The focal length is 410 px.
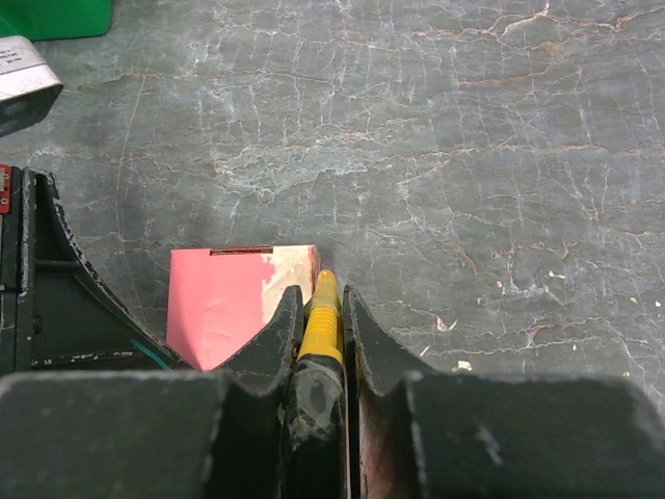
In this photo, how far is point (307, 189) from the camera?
0.833 ft

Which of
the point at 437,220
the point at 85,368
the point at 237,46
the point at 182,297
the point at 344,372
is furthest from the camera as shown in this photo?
the point at 237,46

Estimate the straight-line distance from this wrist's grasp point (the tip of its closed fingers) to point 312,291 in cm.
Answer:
6.6

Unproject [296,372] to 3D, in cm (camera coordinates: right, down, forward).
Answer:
(-0.7, 2.4, 7.9)

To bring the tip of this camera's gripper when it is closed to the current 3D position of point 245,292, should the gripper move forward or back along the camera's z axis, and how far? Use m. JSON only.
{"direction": "forward", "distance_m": 0.066}

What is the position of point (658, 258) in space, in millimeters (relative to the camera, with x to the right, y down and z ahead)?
(193, 5, 237)

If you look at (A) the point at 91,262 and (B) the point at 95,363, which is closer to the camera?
(B) the point at 95,363

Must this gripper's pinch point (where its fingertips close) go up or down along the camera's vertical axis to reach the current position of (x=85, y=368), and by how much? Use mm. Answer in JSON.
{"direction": "down", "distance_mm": 31}

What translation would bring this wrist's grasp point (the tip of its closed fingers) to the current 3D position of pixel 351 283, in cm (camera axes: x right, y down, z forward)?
(1.5, 0.1, 9.1)

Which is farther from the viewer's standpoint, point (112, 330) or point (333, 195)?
point (333, 195)

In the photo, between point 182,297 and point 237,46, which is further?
point 237,46

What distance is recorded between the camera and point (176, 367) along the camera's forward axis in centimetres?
19.9

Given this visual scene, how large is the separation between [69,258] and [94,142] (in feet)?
0.440

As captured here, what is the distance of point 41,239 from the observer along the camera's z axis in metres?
0.162

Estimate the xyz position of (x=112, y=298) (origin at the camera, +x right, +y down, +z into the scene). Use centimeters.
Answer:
(-9.6, 2.1, 17.8)

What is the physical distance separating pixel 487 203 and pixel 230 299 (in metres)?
0.162

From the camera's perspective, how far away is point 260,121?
10.44 inches

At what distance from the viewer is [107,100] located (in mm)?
273

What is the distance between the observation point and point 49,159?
10.46 inches

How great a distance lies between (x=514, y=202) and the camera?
0.247 meters

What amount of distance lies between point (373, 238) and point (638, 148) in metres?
0.176

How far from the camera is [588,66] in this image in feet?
0.867

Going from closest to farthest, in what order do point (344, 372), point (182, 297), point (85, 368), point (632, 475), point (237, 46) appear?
1. point (632, 475)
2. point (344, 372)
3. point (85, 368)
4. point (182, 297)
5. point (237, 46)

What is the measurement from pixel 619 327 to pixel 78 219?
13.08 inches

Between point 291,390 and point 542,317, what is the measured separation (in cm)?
20.5

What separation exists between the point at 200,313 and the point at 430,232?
0.459 ft

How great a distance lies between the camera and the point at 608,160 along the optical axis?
9.85 inches
